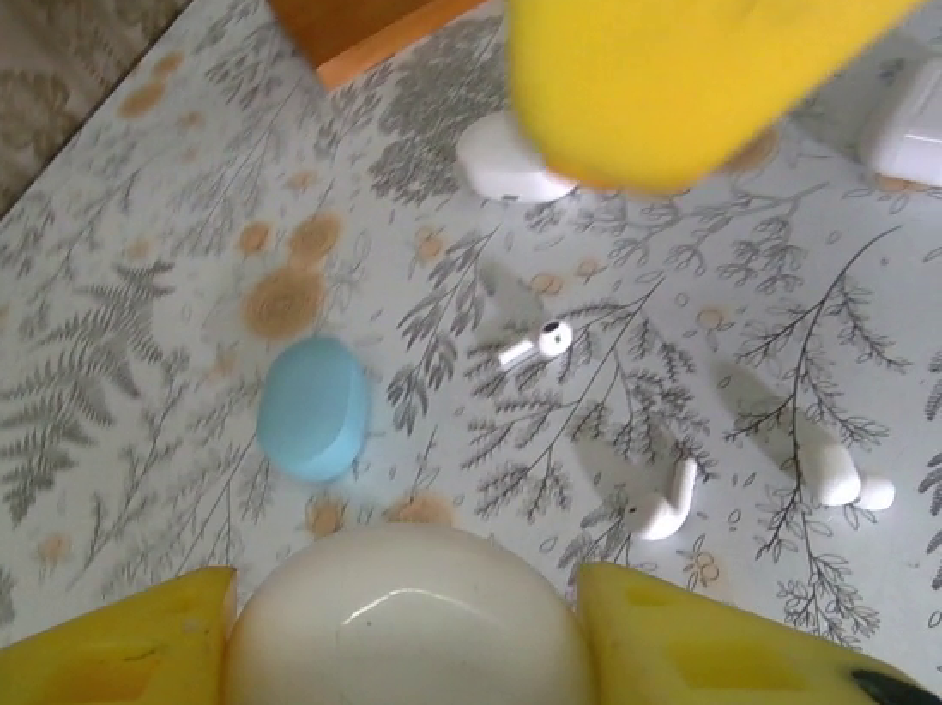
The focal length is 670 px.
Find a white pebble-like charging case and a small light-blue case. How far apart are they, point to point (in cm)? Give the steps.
White pebble-like charging case: pixel (409, 650), depth ~ 7.4 cm
Small light-blue case: pixel (313, 407), depth ~ 26.2 cm
Difference in the image plane ~ 3.8 cm
Depth difference = 26.2 - 7.4 = 18.8 cm
Straight-line distance = sqrt(difference in the image plane**2 + depth difference**2) = sqrt(3.8**2 + 18.8**2) = 19.2 cm
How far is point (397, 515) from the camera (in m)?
0.255
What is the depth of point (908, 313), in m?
0.233
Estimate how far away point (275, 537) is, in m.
0.266
